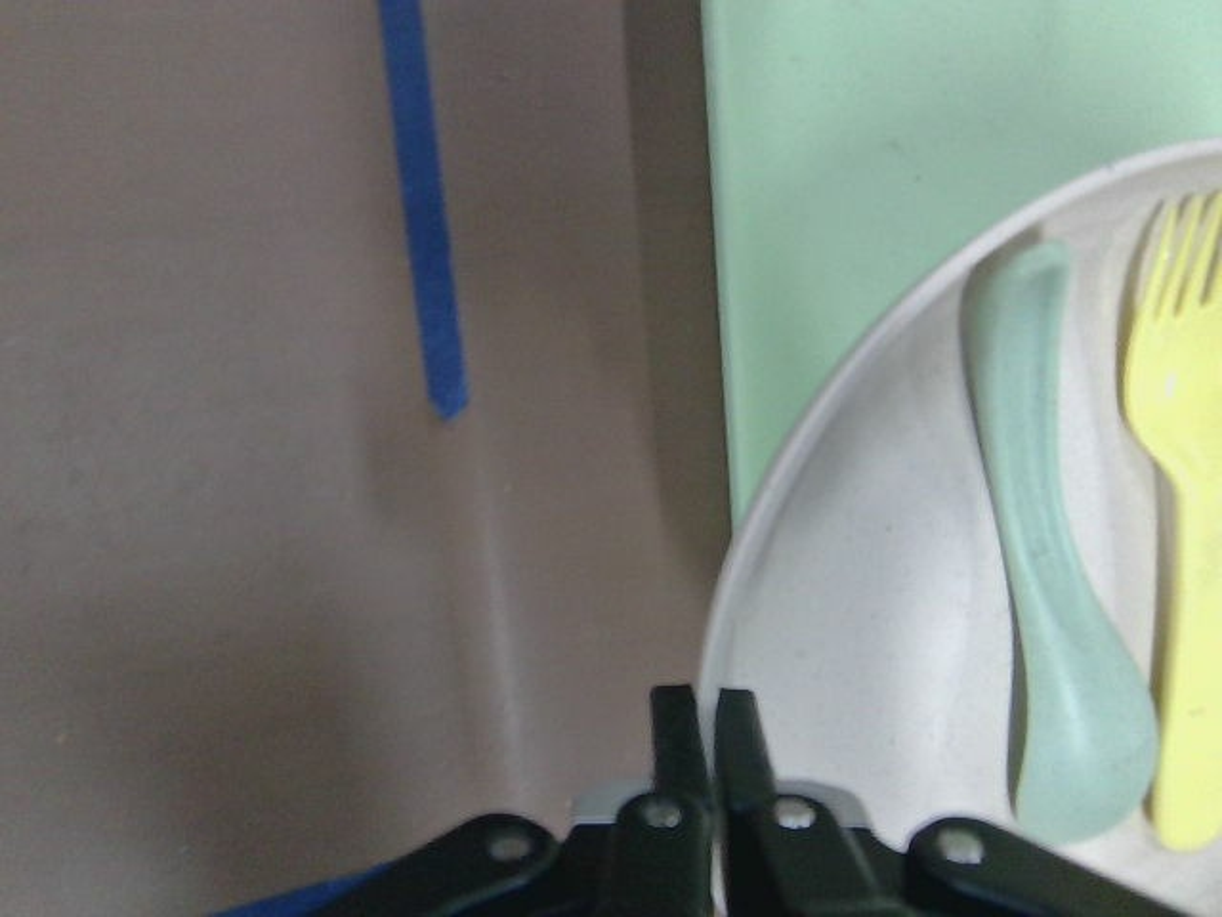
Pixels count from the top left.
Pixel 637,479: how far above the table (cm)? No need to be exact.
0 cm.
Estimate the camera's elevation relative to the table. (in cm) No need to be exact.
24 cm.
